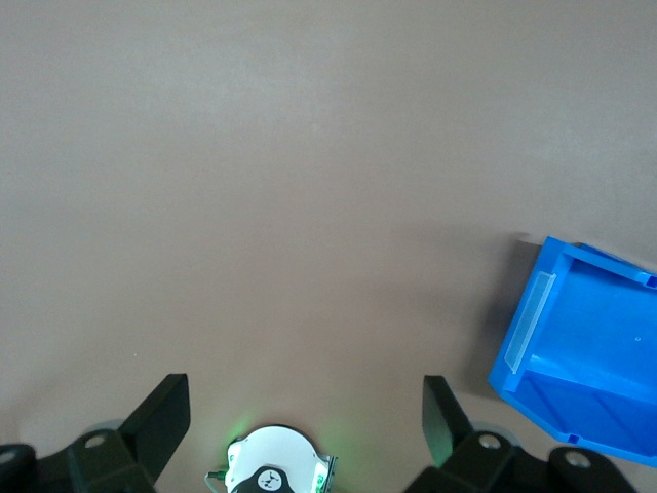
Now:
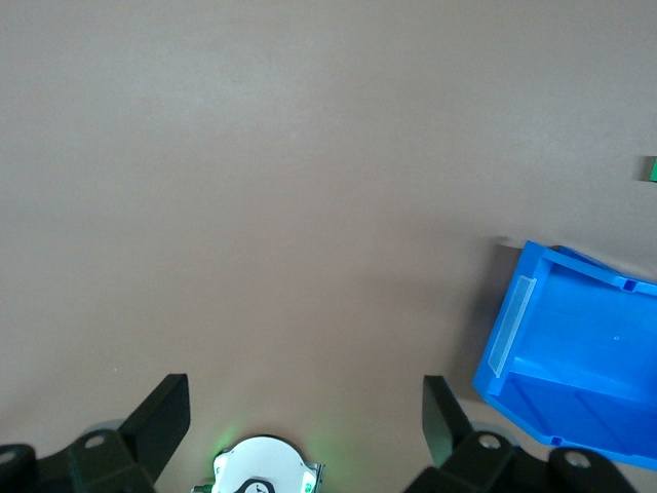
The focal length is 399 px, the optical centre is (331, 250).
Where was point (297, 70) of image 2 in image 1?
[320, 63]
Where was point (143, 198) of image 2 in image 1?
[166, 187]
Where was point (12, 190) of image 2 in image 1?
[42, 177]
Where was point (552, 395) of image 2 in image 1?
[570, 394]
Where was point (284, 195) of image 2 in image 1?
[305, 187]
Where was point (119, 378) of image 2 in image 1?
[138, 364]
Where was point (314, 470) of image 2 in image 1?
[326, 462]
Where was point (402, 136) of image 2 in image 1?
[424, 129]
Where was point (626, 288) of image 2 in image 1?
[649, 284]
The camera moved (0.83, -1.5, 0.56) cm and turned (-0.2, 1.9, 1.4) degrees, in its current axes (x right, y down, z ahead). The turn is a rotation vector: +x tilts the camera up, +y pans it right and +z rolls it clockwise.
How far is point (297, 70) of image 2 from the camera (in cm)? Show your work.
Match in image 1: (320, 63)
Lens distortion: small
Corrected for the turn = (320, 63) rotated by (0.2, -1.9, -1.4) degrees = (302, 61)
Disparity in y = 61 - 70 = -9 px, too small to triangulate
Estimated depth ≈ 56.3 cm
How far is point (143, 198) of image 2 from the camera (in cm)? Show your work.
Match in image 1: (166, 187)
Lens distortion: small
Corrected for the turn = (166, 187) rotated by (0.2, -1.9, -1.4) degrees = (149, 189)
Disparity in y = 189 - 198 = -9 px, too small to triangulate
Estimated depth ≈ 62.4 cm
